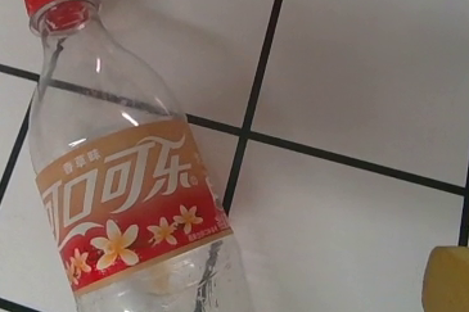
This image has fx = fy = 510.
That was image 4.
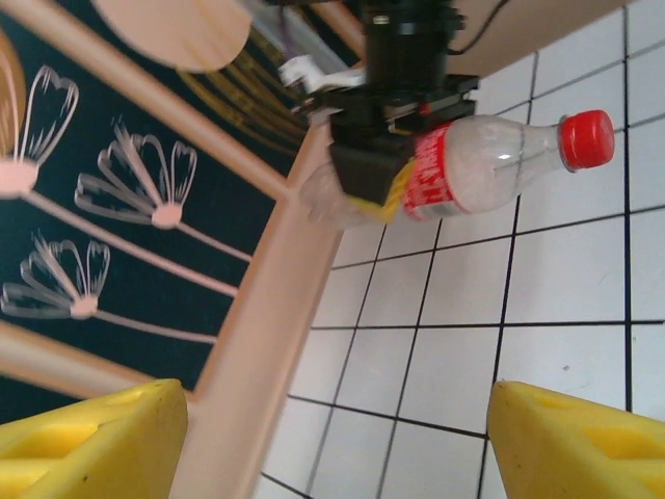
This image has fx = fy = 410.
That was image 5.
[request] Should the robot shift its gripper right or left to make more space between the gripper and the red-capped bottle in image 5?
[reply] left
